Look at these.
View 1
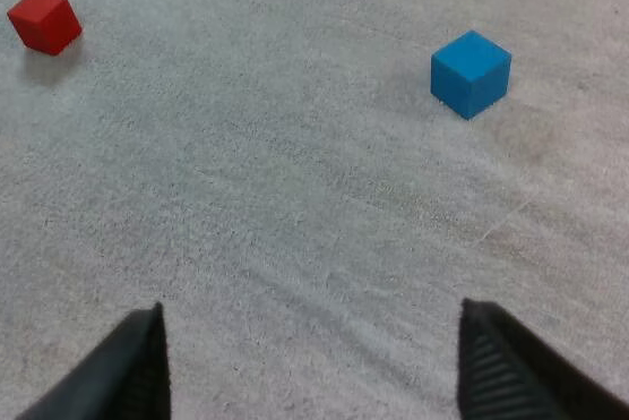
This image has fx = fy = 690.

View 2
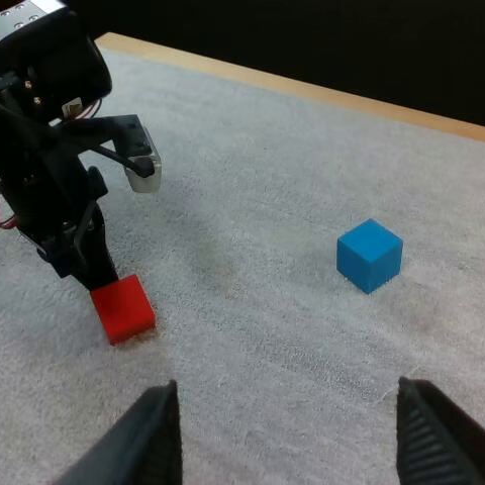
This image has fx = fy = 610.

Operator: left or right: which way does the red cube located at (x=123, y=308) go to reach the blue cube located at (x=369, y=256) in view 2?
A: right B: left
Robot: A: right
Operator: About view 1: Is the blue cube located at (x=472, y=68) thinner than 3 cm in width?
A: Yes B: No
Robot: B: No
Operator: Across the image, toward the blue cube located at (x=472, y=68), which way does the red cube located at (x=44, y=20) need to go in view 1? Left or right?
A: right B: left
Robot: A: right
